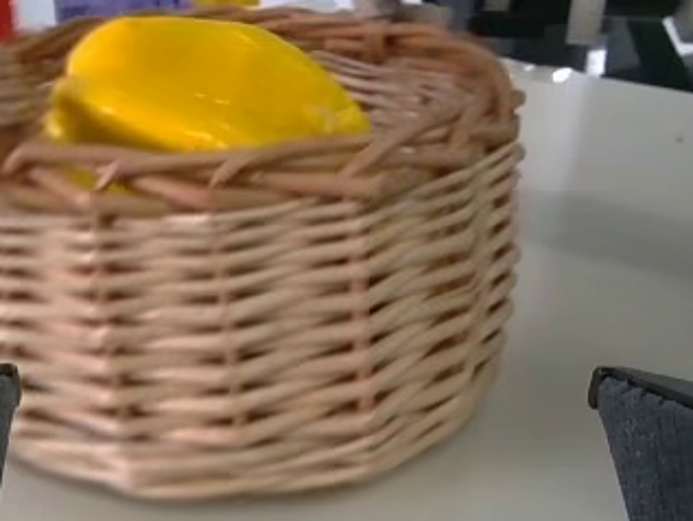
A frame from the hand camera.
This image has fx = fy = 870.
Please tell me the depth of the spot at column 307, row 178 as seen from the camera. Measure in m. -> 0.202 metres.
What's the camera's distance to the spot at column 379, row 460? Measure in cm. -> About 24.3 centimetres from the camera.
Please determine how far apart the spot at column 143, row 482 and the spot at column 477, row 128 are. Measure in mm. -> roughly 131 millimetres
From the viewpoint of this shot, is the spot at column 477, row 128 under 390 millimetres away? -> Yes
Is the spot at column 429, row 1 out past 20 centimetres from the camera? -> Yes
